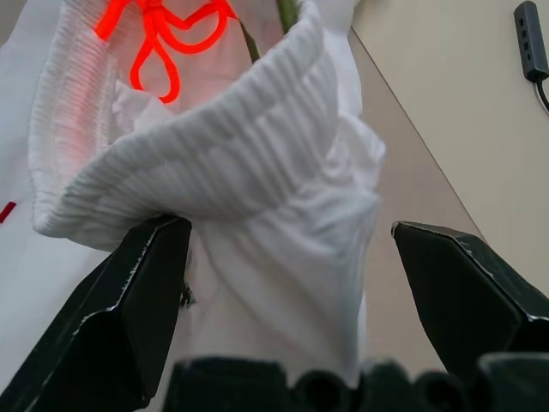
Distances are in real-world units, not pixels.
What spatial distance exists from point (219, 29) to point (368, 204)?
8.5cm

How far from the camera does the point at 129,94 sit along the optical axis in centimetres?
11.6

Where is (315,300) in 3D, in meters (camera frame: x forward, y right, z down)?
(0.081, 0.011, 0.023)

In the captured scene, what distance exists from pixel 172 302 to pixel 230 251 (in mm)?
18

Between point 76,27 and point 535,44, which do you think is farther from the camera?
point 535,44

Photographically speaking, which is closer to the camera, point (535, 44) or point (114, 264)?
point (114, 264)

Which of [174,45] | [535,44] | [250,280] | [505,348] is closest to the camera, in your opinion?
[505,348]

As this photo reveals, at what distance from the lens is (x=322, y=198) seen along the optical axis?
0.250 ft

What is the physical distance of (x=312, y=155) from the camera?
7.2 centimetres

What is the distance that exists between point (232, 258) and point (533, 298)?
6.2 cm

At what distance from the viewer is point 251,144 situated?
2.55 inches

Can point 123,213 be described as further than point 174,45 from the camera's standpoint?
No

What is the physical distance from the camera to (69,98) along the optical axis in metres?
0.102

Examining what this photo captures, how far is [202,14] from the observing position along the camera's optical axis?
4.91 inches

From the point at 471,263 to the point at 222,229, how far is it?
0.055 meters

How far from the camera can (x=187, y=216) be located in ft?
0.269

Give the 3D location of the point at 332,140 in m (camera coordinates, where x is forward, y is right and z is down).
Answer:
(0.078, 0.014, -0.015)

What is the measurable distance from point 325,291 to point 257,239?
2.0cm

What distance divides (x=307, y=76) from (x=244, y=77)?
0.043 feet

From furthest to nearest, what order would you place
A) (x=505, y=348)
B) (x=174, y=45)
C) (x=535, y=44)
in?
(x=535, y=44) > (x=174, y=45) > (x=505, y=348)

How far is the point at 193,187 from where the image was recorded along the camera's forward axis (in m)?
0.070

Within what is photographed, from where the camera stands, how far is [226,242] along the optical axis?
0.275ft

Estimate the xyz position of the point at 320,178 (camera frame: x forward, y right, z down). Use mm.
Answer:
(77, 11, -6)
